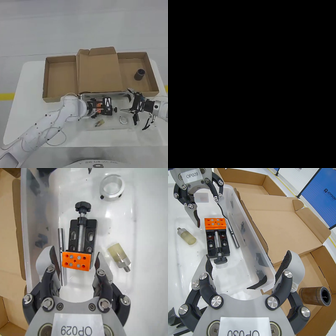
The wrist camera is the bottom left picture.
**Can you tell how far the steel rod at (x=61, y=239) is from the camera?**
18.8 centimetres

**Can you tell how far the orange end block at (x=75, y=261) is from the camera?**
14.7 centimetres

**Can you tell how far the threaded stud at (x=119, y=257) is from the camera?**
15.4 centimetres

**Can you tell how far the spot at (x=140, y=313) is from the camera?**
17.4 centimetres

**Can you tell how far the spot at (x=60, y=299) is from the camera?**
6.2 centimetres

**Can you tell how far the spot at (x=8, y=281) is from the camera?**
18.3 centimetres

